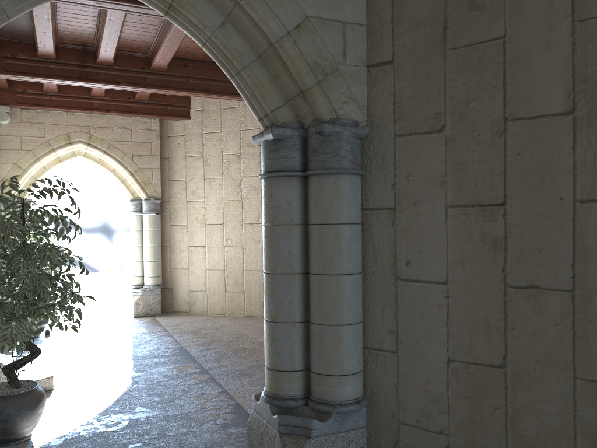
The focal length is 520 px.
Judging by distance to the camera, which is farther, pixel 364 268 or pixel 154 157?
pixel 154 157

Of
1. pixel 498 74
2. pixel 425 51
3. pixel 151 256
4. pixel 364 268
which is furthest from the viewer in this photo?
pixel 151 256

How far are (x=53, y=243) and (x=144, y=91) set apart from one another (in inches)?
84.5

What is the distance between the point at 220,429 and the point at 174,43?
12.5 feet

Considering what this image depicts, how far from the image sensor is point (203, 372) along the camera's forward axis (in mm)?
4617

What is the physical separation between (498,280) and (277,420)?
117 cm

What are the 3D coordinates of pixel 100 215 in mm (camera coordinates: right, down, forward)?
(-3497, -575, 9125)

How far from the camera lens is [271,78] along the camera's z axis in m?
2.38

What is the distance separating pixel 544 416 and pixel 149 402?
109 inches

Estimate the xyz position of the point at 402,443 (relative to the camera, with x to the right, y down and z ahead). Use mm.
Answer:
(492, 922, 2444)

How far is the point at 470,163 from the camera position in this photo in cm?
220

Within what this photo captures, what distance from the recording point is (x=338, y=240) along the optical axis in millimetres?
2350

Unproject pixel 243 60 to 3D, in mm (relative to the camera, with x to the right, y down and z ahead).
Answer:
(-249, -847, 2331)

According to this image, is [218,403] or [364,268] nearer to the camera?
[364,268]

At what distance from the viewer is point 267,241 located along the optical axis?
2483 mm

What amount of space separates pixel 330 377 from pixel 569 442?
0.99 metres

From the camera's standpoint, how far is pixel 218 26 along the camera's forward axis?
2288mm

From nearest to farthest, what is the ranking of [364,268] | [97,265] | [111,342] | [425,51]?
[425,51] < [364,268] < [111,342] < [97,265]

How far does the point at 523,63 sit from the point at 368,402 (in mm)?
1670

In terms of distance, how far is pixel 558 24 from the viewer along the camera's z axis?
1.98 metres

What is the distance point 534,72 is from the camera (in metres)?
2.03

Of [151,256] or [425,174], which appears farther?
[151,256]

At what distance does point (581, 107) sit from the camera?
194cm
